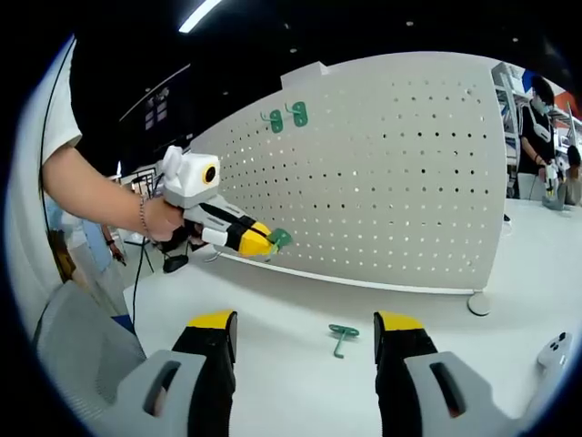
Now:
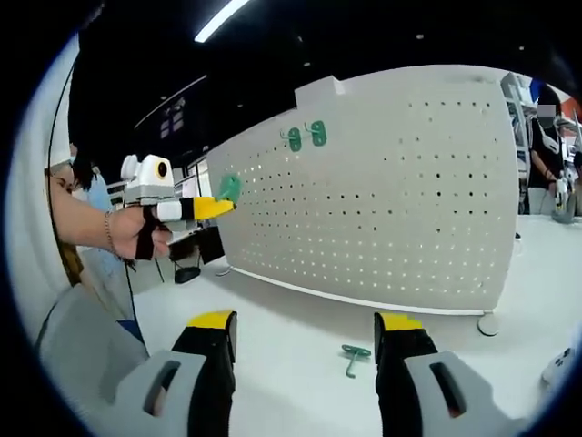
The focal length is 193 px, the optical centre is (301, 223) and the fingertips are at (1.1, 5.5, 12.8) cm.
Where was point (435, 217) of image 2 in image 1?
[421, 194]
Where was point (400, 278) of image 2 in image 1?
[386, 256]
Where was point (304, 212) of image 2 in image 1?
[287, 193]
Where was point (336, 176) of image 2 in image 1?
[319, 155]
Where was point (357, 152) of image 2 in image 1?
[339, 131]
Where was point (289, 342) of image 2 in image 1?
[277, 324]
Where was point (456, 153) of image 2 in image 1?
[441, 131]
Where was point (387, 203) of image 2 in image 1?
[372, 181]
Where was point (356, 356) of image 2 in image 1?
[343, 336]
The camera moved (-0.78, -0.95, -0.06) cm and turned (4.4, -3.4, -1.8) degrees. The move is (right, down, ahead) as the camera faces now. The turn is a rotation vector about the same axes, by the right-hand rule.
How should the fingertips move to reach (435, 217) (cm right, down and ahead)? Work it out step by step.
Same point in image 1: (421, 194)
Lens distortion: too large to triangulate
Estimated depth ≈ 22.9 cm
Right of the camera ≈ 19.2 cm
Down from the camera ≈ -0.9 cm
Offset = (right, down, depth) - fingertips = (19.2, -0.9, 22.9) - (1.1, 5.5, 12.8) = (18.1, -6.4, 10.1) cm
Is that point where the fingertips would close? no
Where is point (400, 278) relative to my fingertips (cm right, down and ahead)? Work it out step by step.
Same point in image 1: (386, 256)
Lens distortion: too large to triangulate
Estimated depth ≈ 28.2 cm
Right of the camera ≈ 16.5 cm
Down from the camera ≈ 9.1 cm
Offset = (right, down, depth) - fingertips = (16.5, 9.1, 28.2) - (1.1, 5.5, 12.8) = (15.4, 3.6, 15.4) cm
Is that point where the fingertips would close? no
